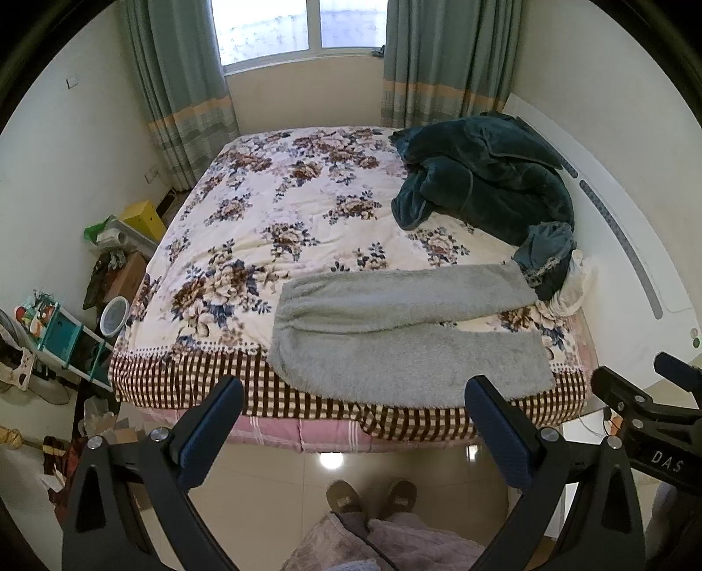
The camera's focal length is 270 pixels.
How much distance separates the camera from the spot at pixel (351, 300)? Reply in plain English.
=> Around 877 mm.
What depth does the camera see the spot at pixel (373, 444) at? Reply in plain English.
=> 681 mm or so.
How far is the spot at pixel (266, 456) from me, looking through this camera? Reply in plain English.
=> Maybe 1076 mm.
